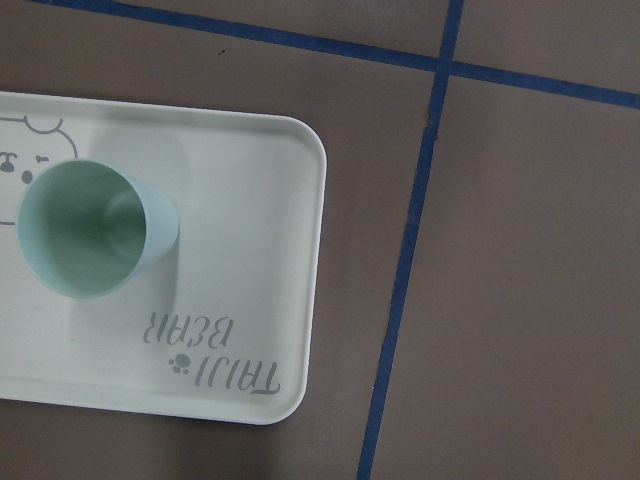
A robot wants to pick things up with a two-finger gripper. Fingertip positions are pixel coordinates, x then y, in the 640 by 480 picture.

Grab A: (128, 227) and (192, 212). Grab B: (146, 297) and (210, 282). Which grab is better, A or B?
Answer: A

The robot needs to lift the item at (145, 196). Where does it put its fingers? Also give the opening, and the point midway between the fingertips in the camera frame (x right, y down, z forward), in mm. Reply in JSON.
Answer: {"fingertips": [[139, 221], [178, 216]], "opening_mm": 27, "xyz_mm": [-110, -14, 315]}

